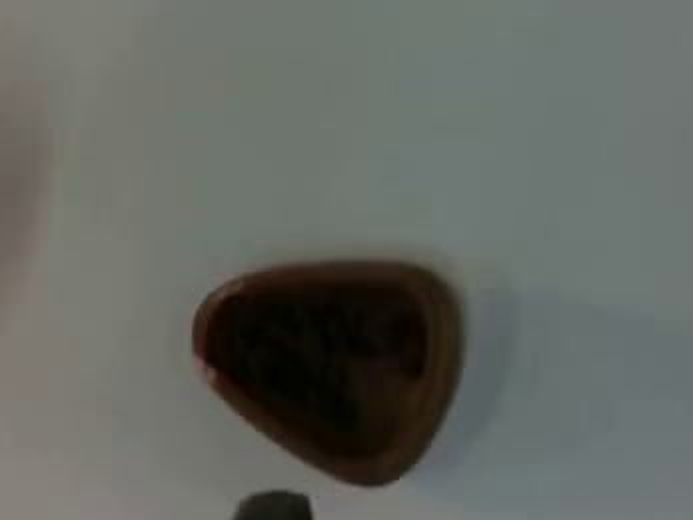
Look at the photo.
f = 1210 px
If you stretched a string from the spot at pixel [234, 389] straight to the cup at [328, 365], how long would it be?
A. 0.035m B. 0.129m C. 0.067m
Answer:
A
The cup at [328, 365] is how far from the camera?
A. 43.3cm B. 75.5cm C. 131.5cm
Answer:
A
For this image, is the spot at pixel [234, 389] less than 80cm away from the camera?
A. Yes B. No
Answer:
A
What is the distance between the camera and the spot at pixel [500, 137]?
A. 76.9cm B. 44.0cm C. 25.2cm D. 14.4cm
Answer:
B
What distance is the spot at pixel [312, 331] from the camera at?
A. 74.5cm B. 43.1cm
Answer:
B
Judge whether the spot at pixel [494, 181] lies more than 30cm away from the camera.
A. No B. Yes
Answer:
B
